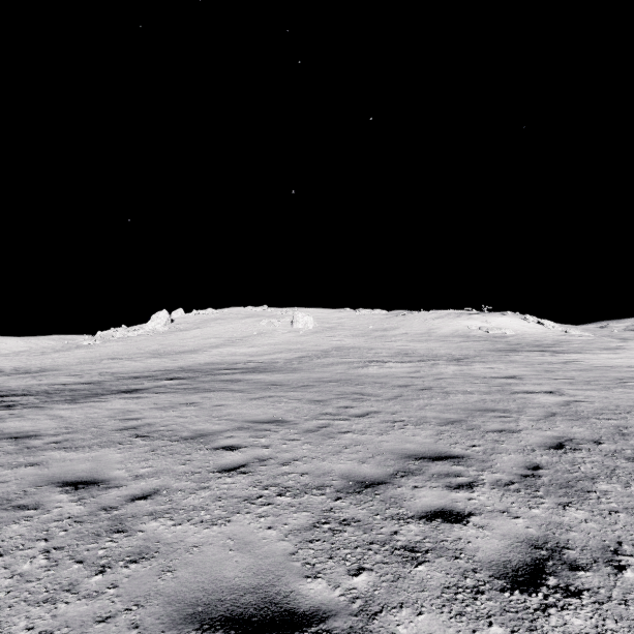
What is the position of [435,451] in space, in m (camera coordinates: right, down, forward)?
(2.15, 2.45, 6.01)

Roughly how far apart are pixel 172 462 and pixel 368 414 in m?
4.97

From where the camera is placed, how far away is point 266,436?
7079mm

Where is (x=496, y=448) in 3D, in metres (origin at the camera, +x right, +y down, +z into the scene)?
(3.29, 2.42, 6.10)

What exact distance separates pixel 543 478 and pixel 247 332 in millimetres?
39737

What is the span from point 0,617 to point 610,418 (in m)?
10.8

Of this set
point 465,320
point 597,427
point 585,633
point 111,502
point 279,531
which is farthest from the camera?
point 465,320

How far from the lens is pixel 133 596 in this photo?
9.10 feet

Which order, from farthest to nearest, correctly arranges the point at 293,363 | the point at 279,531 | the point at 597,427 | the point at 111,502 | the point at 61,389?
1. the point at 293,363
2. the point at 61,389
3. the point at 597,427
4. the point at 111,502
5. the point at 279,531

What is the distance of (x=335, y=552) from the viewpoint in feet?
10.7

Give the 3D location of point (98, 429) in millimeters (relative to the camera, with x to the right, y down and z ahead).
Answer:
(-5302, 2762, 8011)

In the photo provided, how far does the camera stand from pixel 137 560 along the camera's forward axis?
3230mm

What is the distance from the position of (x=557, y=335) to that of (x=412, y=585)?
4014 centimetres

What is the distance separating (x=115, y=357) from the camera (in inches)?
1290

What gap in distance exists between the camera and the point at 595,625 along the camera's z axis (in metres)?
2.41

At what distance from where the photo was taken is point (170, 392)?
13000 mm

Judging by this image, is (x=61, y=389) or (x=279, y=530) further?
(x=61, y=389)

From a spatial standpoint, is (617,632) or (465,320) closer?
(617,632)

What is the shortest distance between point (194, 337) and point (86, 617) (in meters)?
41.1

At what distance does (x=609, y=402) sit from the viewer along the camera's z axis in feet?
31.2

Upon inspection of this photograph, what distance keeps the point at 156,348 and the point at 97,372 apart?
14238 mm

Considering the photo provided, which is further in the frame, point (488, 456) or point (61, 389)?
point (61, 389)

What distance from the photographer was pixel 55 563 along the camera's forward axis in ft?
10.5
